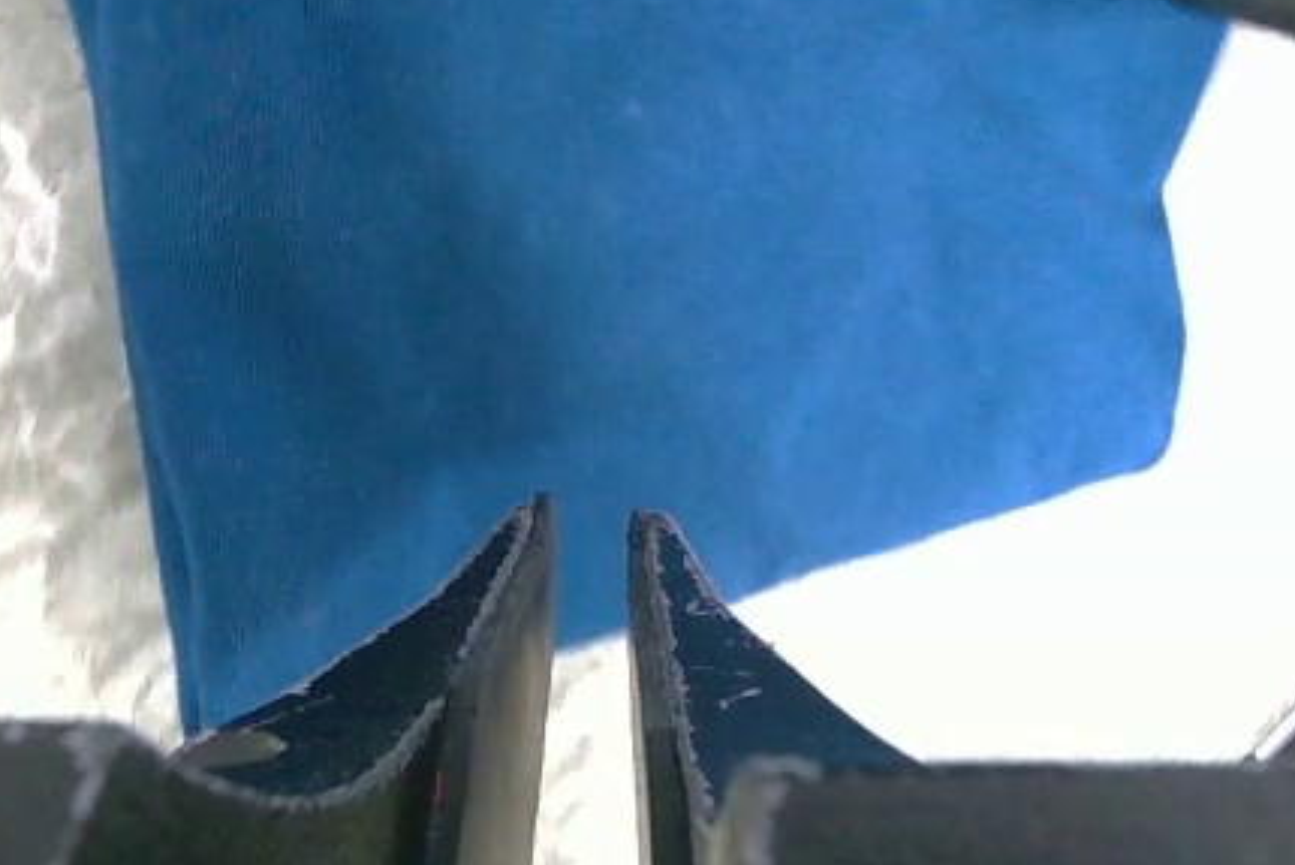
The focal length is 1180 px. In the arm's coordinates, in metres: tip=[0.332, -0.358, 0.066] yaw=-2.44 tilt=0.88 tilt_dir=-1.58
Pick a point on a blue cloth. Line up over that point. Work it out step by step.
Blue cloth: at (652, 76)
Spot straight below the gripper: (444, 459)
Gap right in the image ≈ 0.032 m
Gap up in the image ≈ 0.057 m
Image right, in the arm's axes = (cos(yaw), sin(yaw)) = (cos(-2.44), sin(-2.44)) = (-0.764, -0.645)
Image up, in the arm's axes = (-sin(yaw), cos(yaw)) = (0.645, -0.764)
Move = gap right × image right + gap up × image up = 0.032 × (-0.764, -0.645) + 0.057 × (0.645, -0.764) = (0.012, -0.064) m
New position = tip + move = (0.332, -0.358) + (0.012, -0.064) = (0.344, -0.422) m
Distance to move = √(0.012² + (-0.064)²) = 0.065 m
Lined up before moving (within 0.02 m)? 0.065 ≥ 0.02, so no
